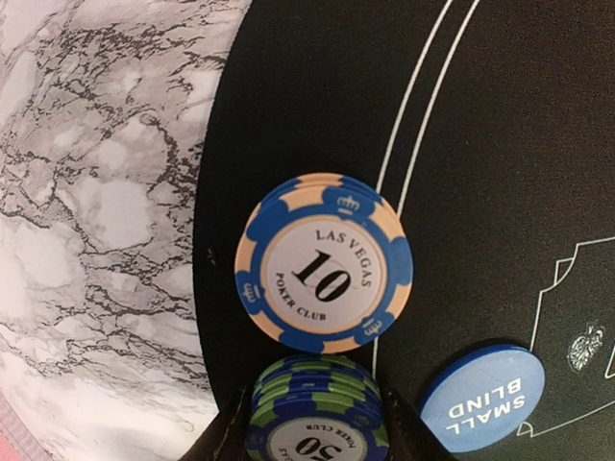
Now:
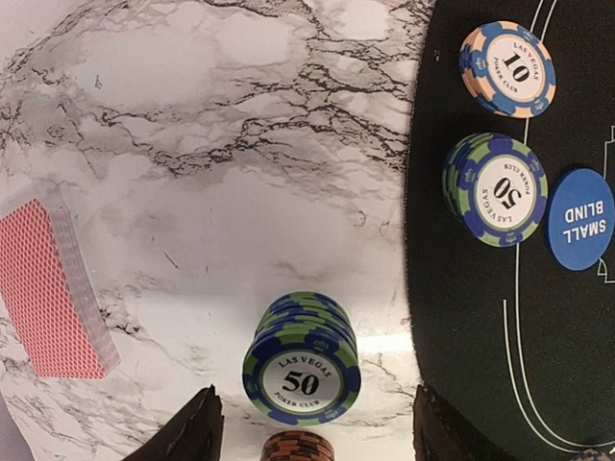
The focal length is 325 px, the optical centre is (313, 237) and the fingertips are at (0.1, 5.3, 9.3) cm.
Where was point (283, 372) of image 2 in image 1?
out of view
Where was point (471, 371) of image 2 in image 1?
out of view
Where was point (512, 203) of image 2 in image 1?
[328, 457]
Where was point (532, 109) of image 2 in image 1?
[358, 337]
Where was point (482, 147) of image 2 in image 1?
[268, 410]
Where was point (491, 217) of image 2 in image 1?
out of view
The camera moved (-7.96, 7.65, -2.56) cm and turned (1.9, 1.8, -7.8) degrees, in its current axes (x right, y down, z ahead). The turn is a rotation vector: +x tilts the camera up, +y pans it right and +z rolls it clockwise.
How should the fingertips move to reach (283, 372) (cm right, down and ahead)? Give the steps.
In image 1: out of view, so can't triangulate
Estimated depth ≈ 9.9 cm
Right of the camera ≈ -1.0 cm
Down from the camera ≈ 4.4 cm
Offset = (right, down, depth) - fingertips = (-1.0, 4.4, 9.9) - (0.1, 5.3, 9.3) = (-1.1, -0.9, 0.6) cm
Is that point where the fingertips would close? maybe
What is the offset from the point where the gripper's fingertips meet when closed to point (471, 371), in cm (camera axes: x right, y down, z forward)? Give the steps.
In image 1: out of view, so can't triangulate
Estimated depth ≈ 13.6 cm
Right of the camera ≈ 7.7 cm
Down from the camera ≈ 6.5 cm
Offset = (right, down, depth) - fingertips = (7.7, 6.5, 13.6) - (0.1, 5.3, 9.3) = (7.6, 1.2, 4.3) cm
Is that point where the fingertips would close? no
